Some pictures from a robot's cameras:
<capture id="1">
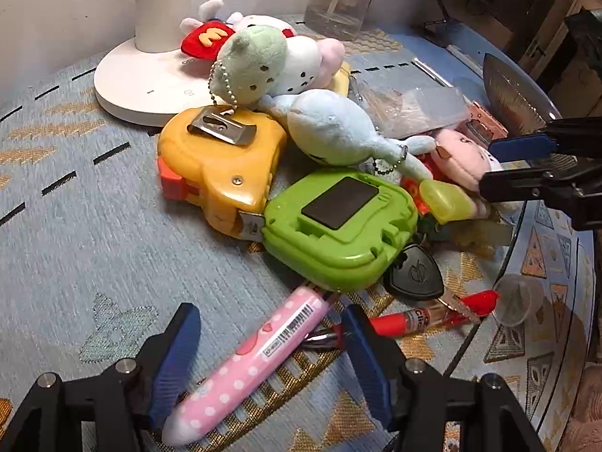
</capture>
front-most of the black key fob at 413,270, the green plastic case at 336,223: the green plastic case
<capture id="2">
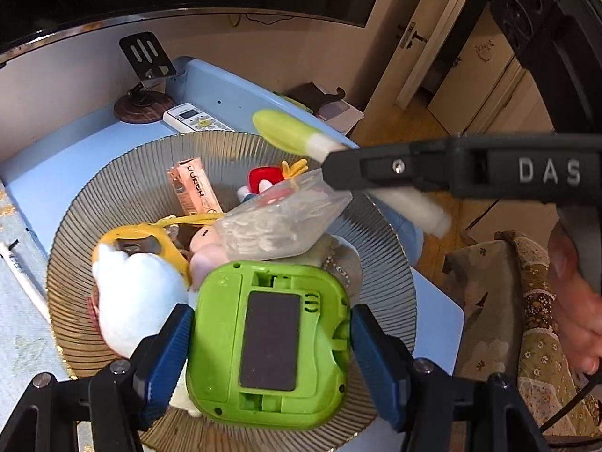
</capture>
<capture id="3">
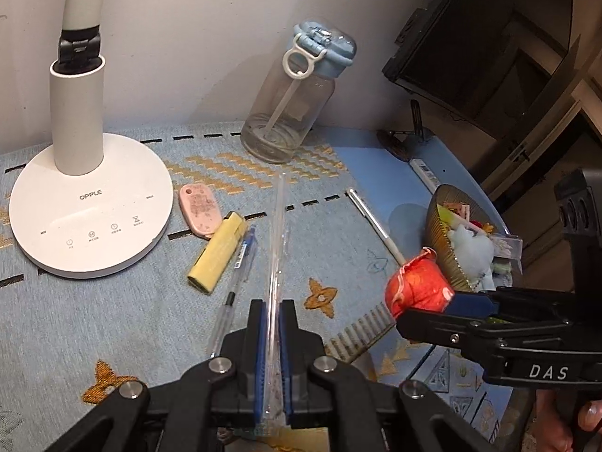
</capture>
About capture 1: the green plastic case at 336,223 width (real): 5.6 centimetres
